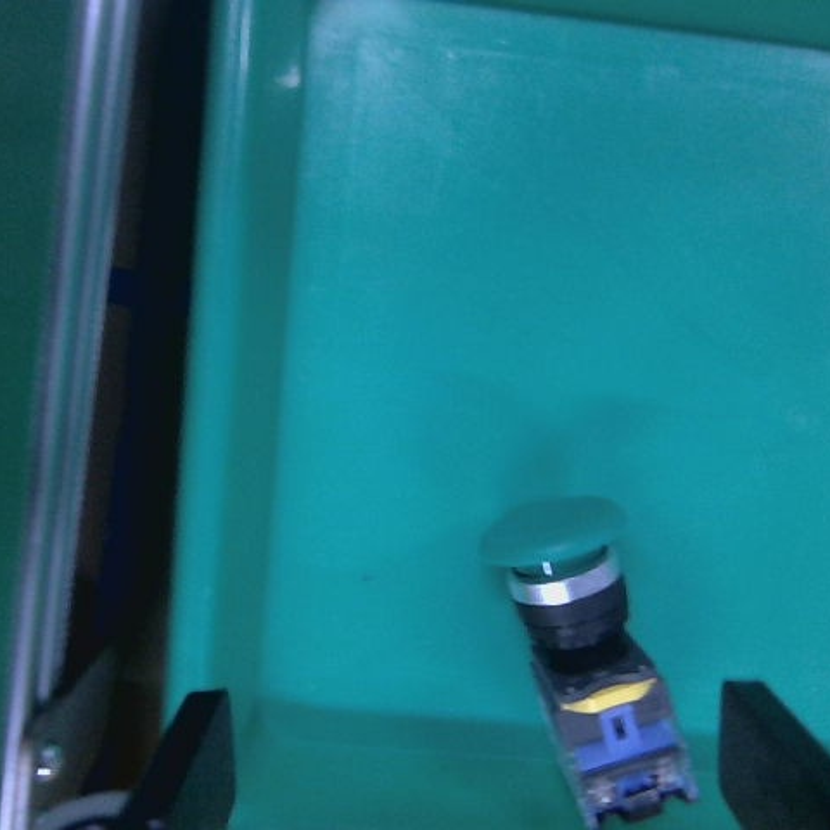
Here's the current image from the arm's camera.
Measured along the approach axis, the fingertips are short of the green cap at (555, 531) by 4.4 centimetres.
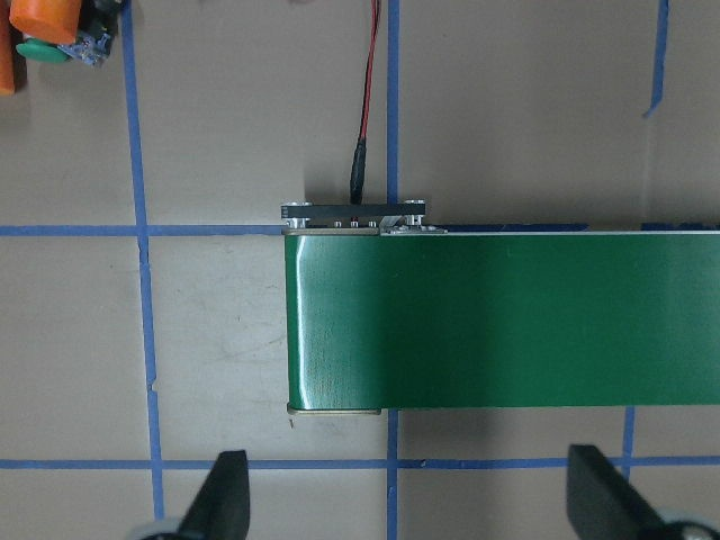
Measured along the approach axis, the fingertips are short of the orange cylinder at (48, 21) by 27.7 centimetres.
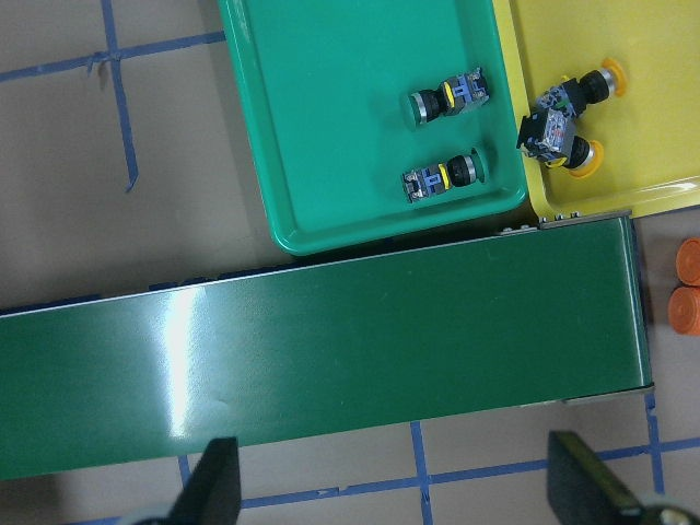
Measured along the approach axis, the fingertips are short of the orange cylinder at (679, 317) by 32.7 centimetres.
